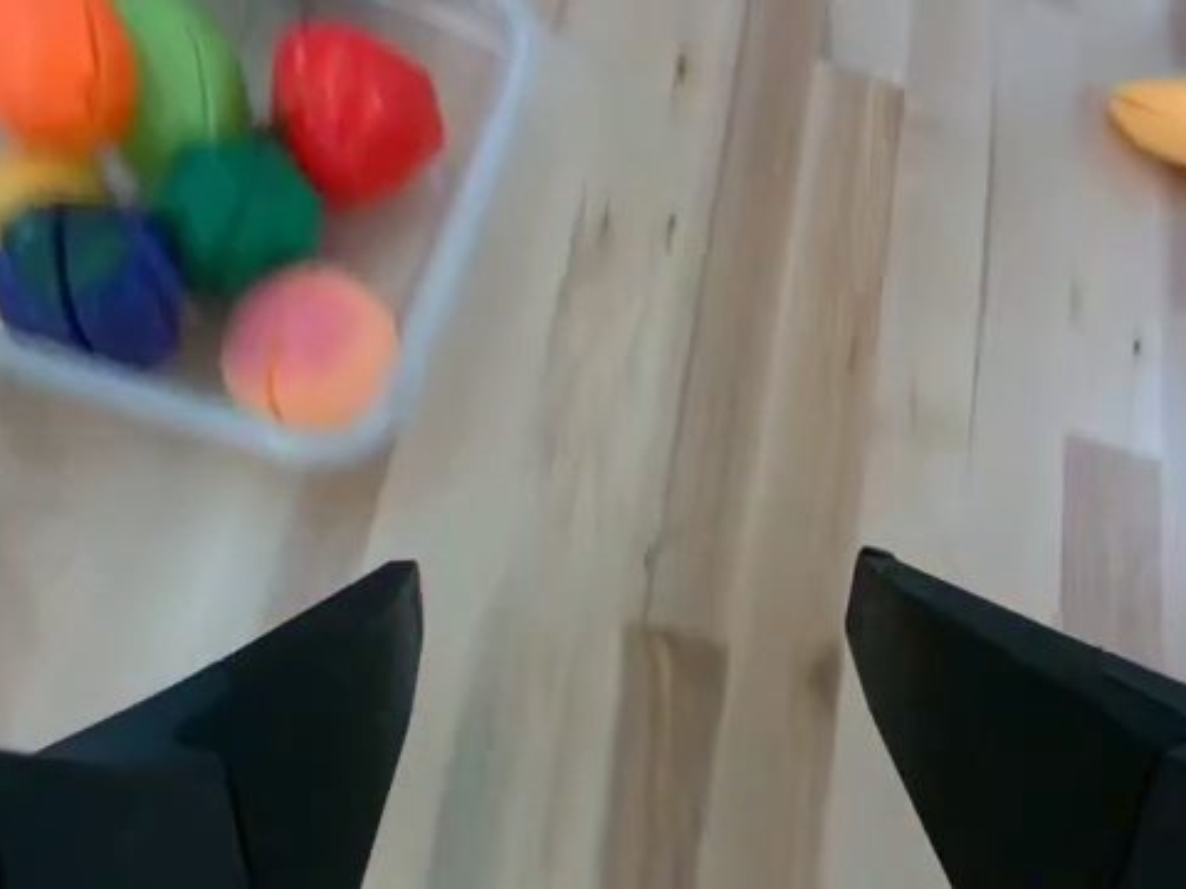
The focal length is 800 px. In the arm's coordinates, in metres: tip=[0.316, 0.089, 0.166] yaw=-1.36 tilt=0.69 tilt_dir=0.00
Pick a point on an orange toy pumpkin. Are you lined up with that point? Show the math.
Orange toy pumpkin: at (45, 58)
Going straight down, the gripper lands at: (503, 667)
Error right in the picture ≈ -0.137 m
Error up in the picture ≈ 0.154 m
Picture right, in the arm's axes = (cos(yaw), sin(yaw)) = (cos(-1.36), sin(-1.36)) = (0.209, -0.978)
Picture up, in the arm's axes = (-sin(yaw), cos(yaw)) = (0.978, 0.209)
Move = error right * picture right + error up * picture up = -0.137 * (0.209, -0.978) + 0.154 * (0.978, 0.209) = (0.122, 0.166) m
New position = tip + move = (0.316, 0.089) + (0.122, 0.166) = (0.438, 0.255) m
Length of the move = sqrt(0.122^2 + 0.166^2) = 0.206 m
Lined up (within 0.02 m)? 0.206 >= 0.02, so no
